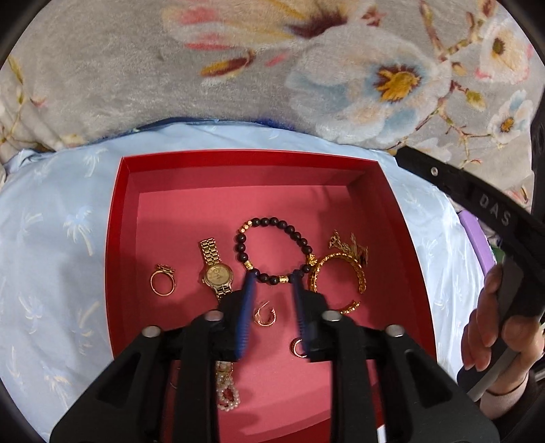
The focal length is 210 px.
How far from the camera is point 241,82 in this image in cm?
19.0

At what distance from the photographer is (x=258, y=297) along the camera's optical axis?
0.156 metres

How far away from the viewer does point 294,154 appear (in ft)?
0.553

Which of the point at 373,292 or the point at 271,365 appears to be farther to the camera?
the point at 373,292

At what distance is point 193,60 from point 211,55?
0.019 meters

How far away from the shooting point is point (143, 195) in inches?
6.30

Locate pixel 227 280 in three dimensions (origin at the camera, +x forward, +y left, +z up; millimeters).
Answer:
(147, 33, -44)

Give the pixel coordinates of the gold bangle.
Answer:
(341, 273)

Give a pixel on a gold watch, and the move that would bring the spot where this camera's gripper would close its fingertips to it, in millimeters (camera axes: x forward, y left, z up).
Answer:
[216, 273], offset (18, 41, -4)

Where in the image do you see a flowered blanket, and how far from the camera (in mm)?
(136, 85), 156 mm

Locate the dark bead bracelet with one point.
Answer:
[273,223]

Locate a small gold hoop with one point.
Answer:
[265, 315]

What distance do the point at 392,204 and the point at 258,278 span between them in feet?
0.485

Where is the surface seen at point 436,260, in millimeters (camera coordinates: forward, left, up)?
(250, -257, -61)

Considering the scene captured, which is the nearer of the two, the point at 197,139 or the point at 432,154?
the point at 197,139

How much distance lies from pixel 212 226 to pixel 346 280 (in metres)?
0.131

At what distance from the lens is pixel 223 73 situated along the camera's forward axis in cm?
17.4

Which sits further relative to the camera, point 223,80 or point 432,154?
point 432,154

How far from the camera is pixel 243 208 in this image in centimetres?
18.4

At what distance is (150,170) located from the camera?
0.464 ft

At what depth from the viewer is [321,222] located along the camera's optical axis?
0.661ft

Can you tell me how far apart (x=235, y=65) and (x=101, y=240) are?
0.211 meters

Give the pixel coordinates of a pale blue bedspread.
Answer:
(51, 239)
